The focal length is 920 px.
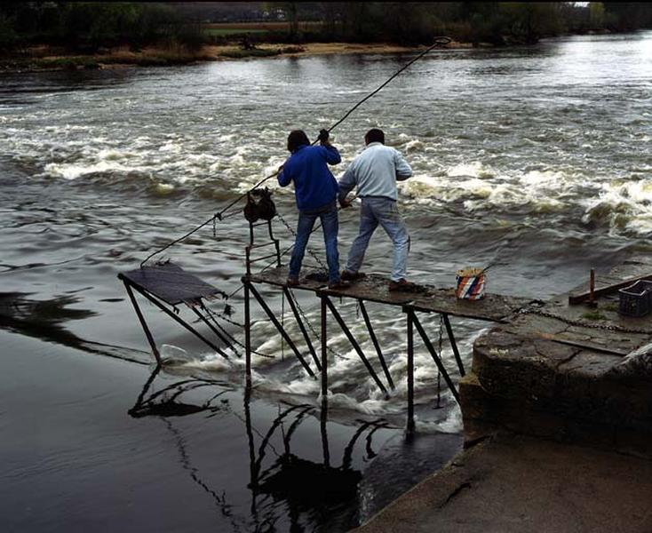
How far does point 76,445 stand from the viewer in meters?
9.01

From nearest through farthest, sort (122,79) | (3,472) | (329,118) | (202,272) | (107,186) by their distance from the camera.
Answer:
(3,472), (202,272), (107,186), (329,118), (122,79)

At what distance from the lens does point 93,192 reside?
2350cm

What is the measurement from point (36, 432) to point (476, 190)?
12998 mm

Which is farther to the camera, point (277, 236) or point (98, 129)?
point (98, 129)

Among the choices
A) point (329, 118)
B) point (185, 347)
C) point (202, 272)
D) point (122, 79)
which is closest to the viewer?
point (185, 347)

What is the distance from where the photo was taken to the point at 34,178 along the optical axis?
83.1 ft

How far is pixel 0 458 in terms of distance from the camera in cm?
873

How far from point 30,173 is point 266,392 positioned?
58.1ft

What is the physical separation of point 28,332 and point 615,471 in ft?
28.1

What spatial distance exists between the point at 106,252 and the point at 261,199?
7.95m

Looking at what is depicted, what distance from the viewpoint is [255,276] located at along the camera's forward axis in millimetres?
9766

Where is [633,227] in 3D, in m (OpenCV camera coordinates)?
(5.70, -0.72, 17.11)

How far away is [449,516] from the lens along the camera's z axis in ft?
21.1

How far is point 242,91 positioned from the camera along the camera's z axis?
1753 inches

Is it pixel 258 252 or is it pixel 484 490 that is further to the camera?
pixel 258 252

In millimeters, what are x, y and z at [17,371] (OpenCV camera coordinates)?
(-3699, 1261, 11062)

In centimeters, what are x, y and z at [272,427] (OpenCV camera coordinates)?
(-55, 164, 938)

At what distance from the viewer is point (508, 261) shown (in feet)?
52.4

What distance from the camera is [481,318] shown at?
8.15m

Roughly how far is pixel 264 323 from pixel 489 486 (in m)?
6.54

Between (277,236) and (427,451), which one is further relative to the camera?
(277,236)

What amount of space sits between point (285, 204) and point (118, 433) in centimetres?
1184
